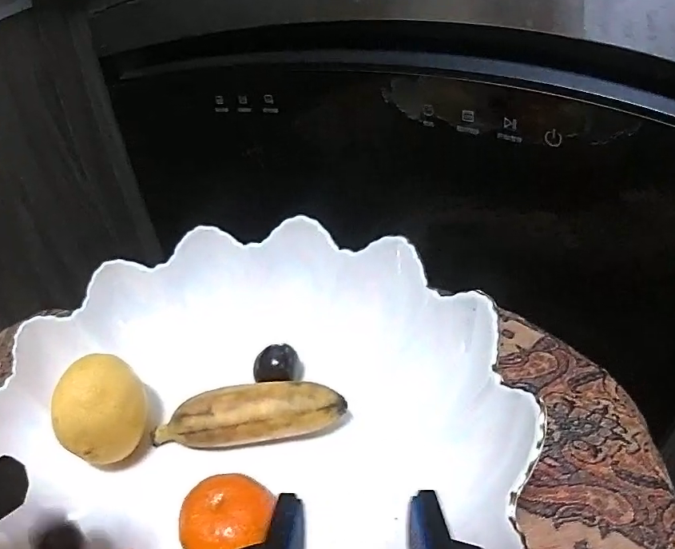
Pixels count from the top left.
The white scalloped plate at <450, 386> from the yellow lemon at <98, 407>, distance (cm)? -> About 17.2 centimetres
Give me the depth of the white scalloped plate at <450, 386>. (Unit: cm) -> About 21.7 centimetres
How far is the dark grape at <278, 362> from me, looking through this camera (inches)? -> About 10.0 inches
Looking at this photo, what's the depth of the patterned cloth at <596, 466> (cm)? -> About 20.9 centimetres
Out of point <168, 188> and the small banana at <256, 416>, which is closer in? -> The small banana at <256, 416>
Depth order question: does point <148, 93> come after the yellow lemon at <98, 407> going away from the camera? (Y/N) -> Y
